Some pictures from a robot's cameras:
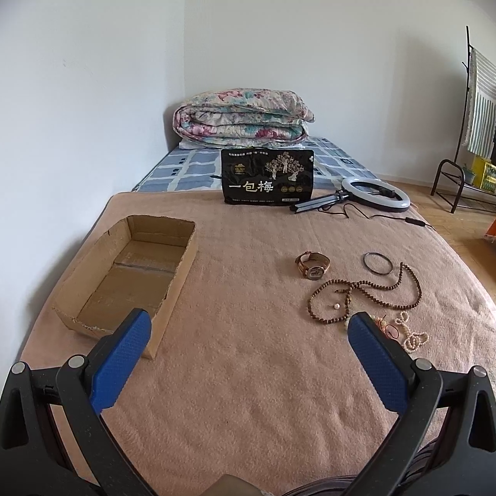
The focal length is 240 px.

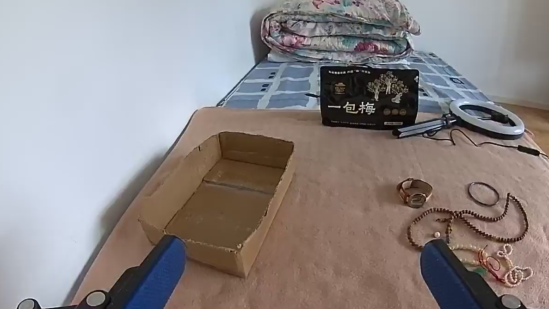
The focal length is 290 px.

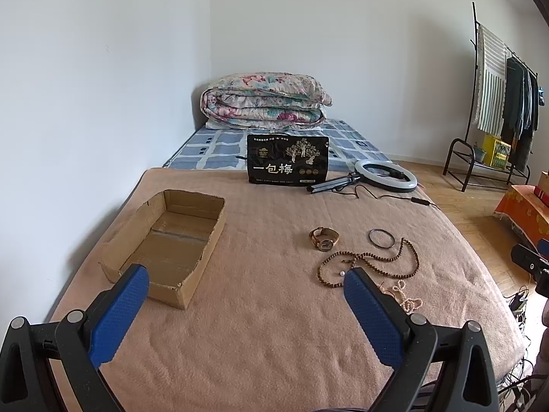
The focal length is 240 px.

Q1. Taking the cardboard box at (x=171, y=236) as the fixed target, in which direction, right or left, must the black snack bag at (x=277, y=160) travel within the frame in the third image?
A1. left

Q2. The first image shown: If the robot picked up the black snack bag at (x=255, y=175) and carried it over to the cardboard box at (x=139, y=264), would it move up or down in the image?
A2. down

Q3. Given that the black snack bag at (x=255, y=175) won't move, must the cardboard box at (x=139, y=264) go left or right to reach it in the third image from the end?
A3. right

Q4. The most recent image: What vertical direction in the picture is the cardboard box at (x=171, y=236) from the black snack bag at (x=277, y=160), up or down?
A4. down

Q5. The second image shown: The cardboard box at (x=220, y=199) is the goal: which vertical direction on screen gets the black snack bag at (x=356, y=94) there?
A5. down

